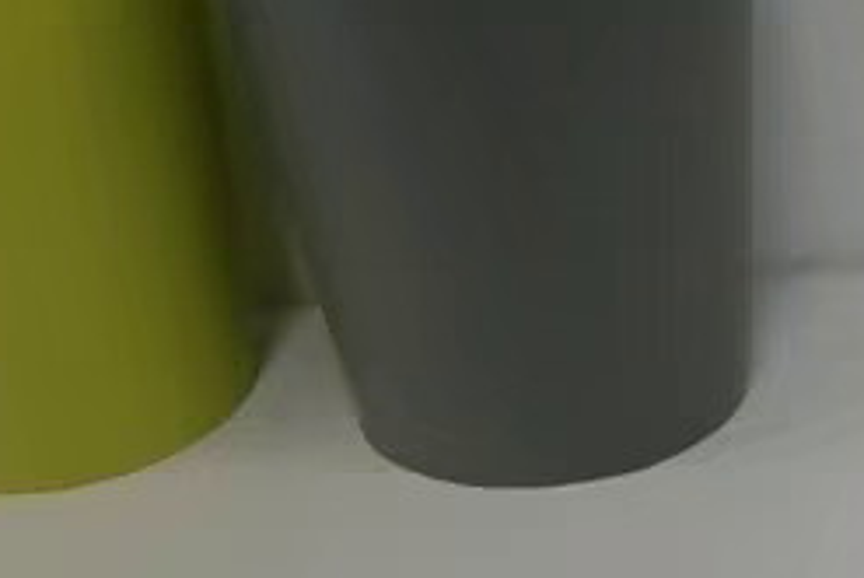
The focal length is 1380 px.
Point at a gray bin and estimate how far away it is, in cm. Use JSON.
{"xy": [505, 113], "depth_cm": 42.9}
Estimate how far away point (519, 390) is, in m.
0.474
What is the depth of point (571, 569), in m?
0.441
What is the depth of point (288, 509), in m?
0.511
